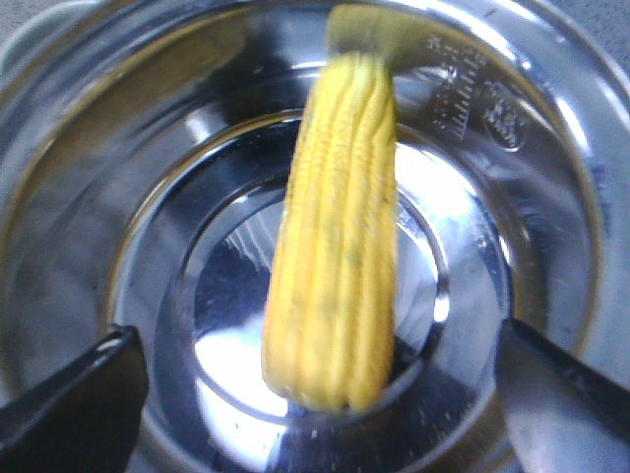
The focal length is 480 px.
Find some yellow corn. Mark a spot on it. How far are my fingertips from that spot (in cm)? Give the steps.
Where the fingertips would meet: at (321, 357), depth ≈ 11.7 cm
Yellow corn: at (329, 317), depth ≈ 13.8 cm
Ahead = object depth - fingertip depth = 13.8 - 11.7 = 2.1 cm
Right of the fingertips ≈ 0.2 cm
Down from the fingertips ≈ -0.6 cm
Distance = √(ahead² + right² + down²) = √(2.1² + 0.2² + (-0.6)²) = 2.2 cm
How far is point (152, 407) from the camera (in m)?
0.097
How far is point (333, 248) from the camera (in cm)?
14.8
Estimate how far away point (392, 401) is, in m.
0.193
